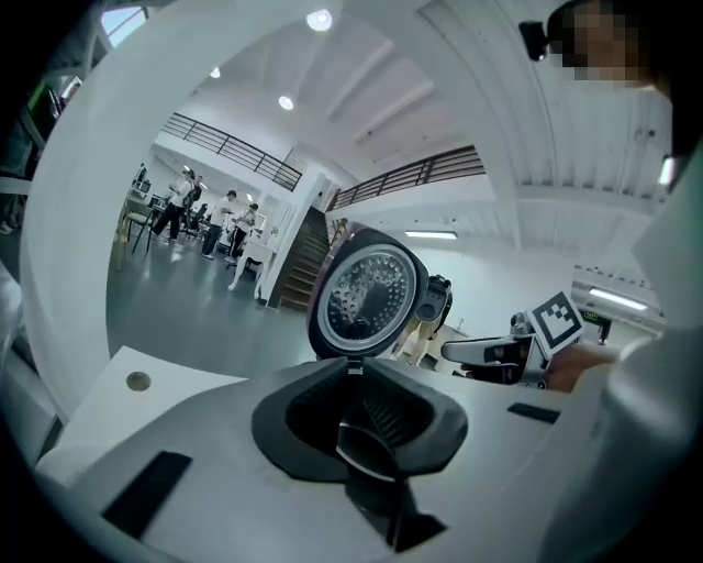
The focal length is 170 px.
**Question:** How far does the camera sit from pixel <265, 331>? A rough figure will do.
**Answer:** 173 cm.

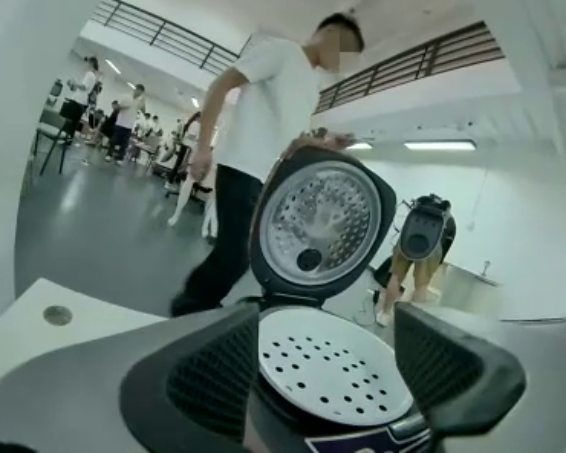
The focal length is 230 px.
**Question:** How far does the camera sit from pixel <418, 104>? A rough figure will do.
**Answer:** 229 cm.

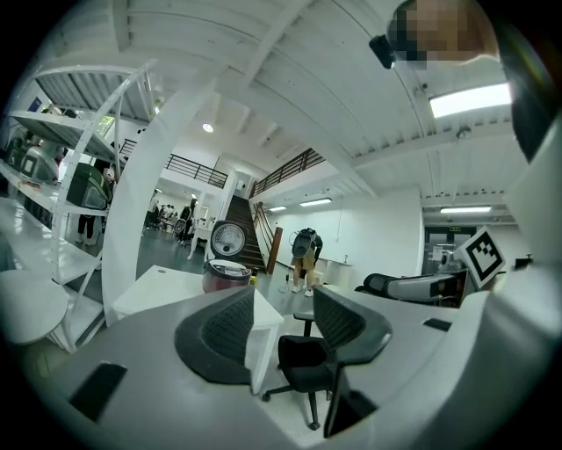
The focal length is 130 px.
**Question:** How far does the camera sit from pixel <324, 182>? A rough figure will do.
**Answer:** 292 cm.

